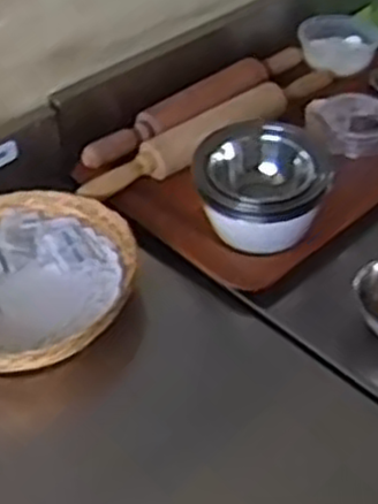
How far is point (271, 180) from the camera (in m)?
0.848
